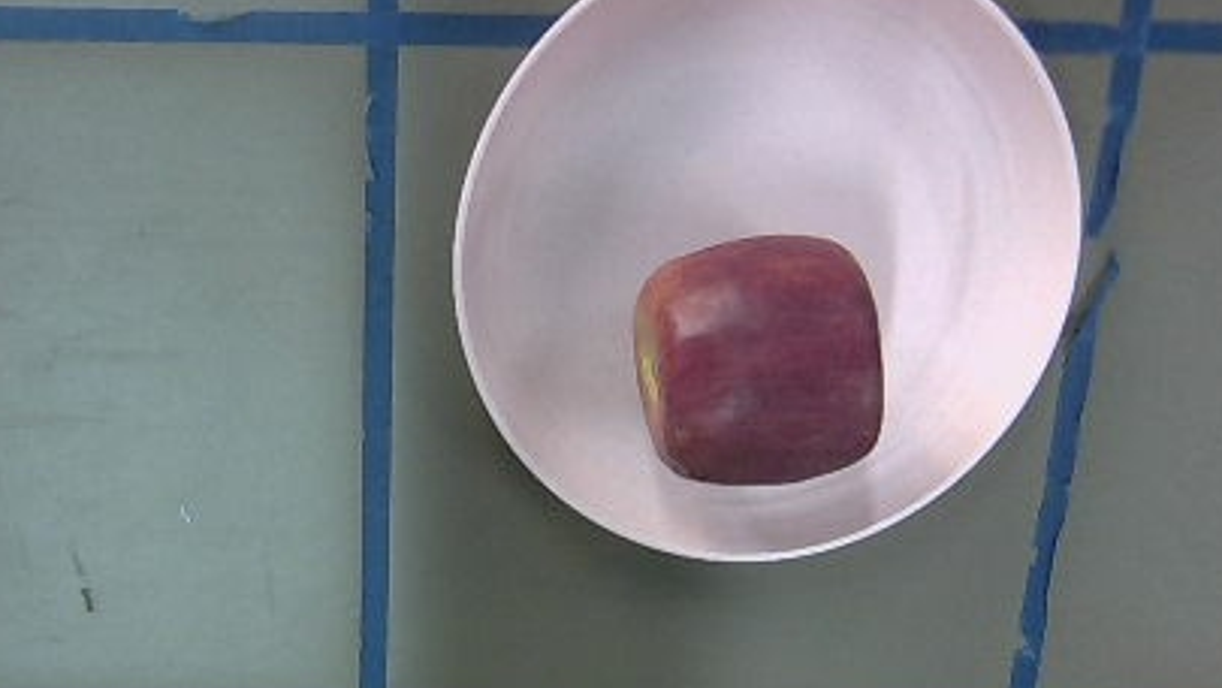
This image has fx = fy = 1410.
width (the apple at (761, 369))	0.070 m.
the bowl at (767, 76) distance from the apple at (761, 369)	0.108 m.
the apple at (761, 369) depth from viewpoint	0.397 m.
